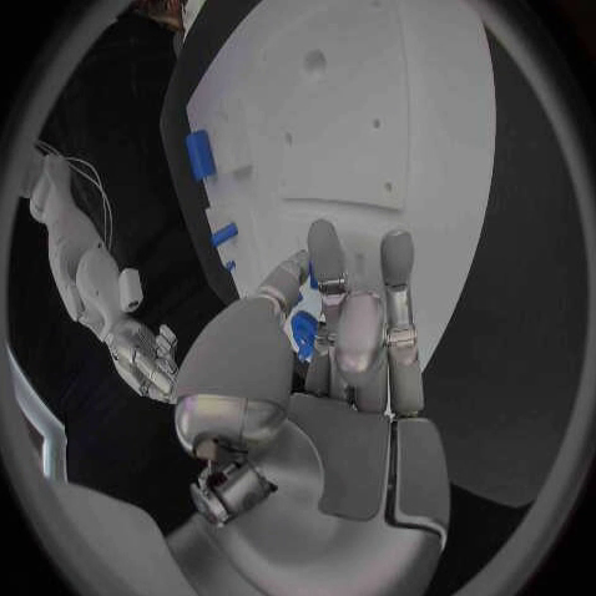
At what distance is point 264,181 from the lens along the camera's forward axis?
0.144 meters

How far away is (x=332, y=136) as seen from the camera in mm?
85

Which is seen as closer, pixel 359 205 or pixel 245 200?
pixel 359 205

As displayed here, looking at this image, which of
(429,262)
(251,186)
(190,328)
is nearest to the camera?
(429,262)

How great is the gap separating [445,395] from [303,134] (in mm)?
225

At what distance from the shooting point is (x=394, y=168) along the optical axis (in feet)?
0.235

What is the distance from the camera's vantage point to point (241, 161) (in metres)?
0.140

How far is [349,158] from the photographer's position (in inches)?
3.37

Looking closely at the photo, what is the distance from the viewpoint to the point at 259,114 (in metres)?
0.108

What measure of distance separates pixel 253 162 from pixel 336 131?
0.093 metres

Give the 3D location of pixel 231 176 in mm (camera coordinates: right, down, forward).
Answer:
(-82, -120, 180)

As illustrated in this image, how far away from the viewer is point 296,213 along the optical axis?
0.459ft

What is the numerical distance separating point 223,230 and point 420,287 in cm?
21.3

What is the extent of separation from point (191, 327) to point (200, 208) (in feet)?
3.003

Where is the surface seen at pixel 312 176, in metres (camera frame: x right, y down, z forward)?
(0.010, -0.069, 0.109)

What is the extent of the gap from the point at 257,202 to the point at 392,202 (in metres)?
0.135

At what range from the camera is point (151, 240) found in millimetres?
734

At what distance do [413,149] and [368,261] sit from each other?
0.067 m

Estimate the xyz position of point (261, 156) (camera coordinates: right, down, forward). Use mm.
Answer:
(-34, -103, 132)

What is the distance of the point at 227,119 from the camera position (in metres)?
0.129

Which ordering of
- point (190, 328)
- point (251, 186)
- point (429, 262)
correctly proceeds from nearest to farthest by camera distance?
point (429, 262)
point (251, 186)
point (190, 328)

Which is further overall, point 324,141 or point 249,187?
point 249,187

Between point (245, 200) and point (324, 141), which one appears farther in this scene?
point (245, 200)
